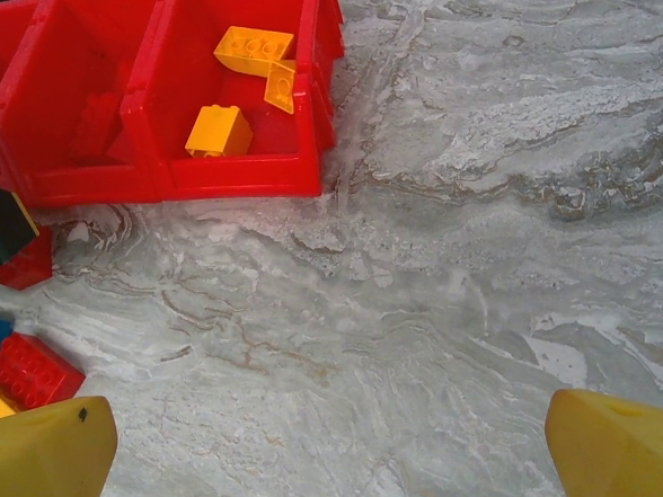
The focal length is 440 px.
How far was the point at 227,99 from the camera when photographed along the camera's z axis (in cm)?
37.1

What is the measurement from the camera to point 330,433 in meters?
0.255

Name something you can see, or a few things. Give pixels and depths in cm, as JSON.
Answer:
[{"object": "tray wall", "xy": [223, 178], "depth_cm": 29.4}]

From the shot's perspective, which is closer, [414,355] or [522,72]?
[414,355]

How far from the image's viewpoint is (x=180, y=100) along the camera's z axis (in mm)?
322

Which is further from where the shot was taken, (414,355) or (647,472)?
(414,355)

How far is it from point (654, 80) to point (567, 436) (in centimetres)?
30.2

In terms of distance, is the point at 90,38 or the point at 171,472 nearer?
the point at 171,472

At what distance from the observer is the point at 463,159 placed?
0.302 meters

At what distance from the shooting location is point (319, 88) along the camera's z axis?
0.275 metres

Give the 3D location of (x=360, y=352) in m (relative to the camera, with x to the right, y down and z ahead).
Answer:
(0.017, 0.063, 0.269)

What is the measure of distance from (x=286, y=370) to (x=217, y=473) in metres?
0.073

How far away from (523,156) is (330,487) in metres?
0.238

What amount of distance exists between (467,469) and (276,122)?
10.74 inches

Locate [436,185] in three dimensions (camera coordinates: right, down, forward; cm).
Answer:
(7.1, -4.3, 29.9)

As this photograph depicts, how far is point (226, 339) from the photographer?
293mm

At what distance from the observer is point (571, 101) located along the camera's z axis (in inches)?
11.76

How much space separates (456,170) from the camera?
0.984 ft
